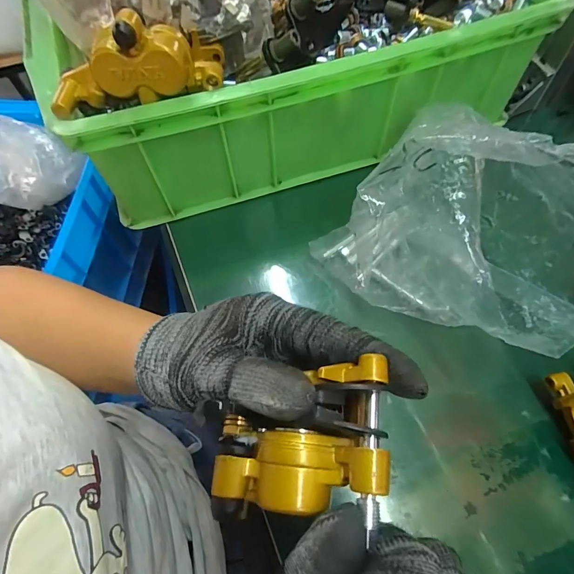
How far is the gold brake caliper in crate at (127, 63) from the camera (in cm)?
24.6
